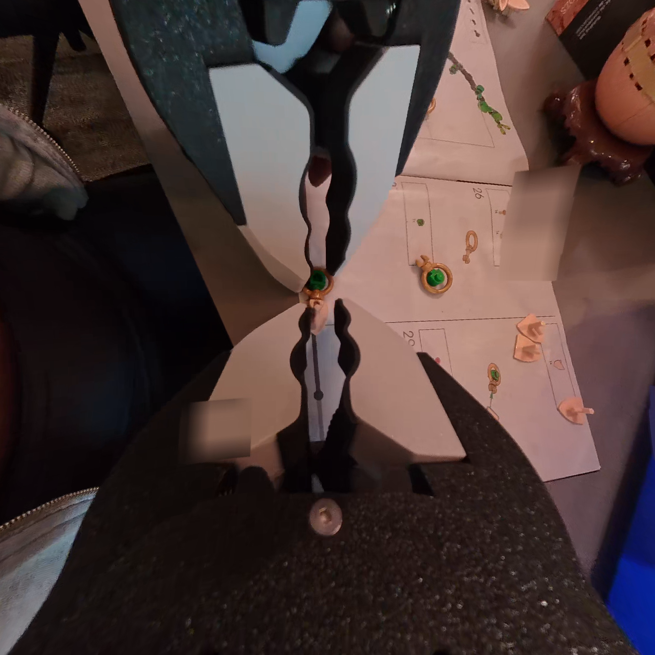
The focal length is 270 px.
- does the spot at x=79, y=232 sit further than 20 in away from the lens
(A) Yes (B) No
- (B)
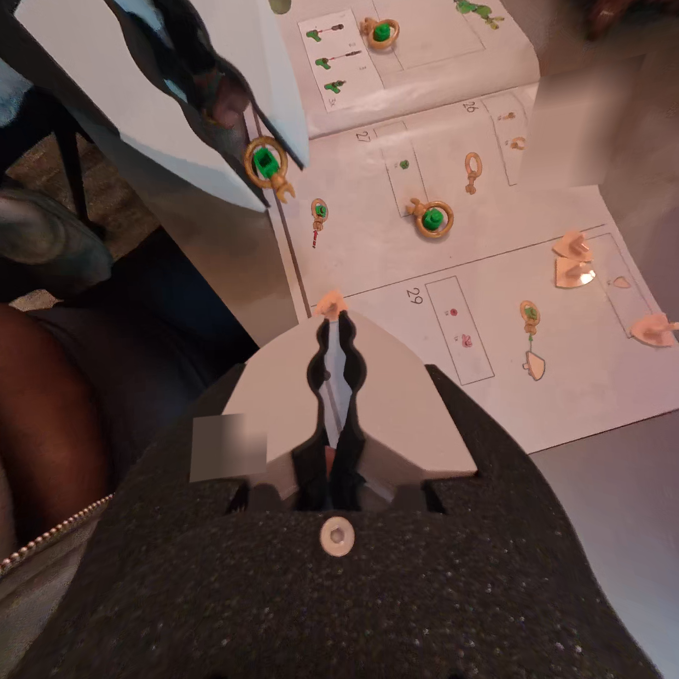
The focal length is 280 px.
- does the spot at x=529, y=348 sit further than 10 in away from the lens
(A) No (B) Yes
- (A)
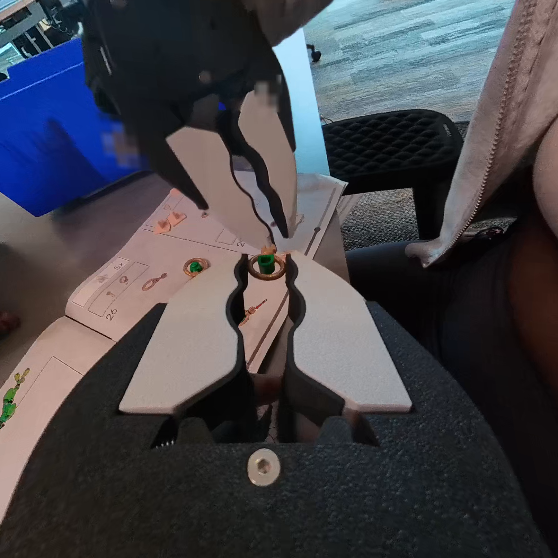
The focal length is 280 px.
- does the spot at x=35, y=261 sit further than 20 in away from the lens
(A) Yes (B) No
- (B)
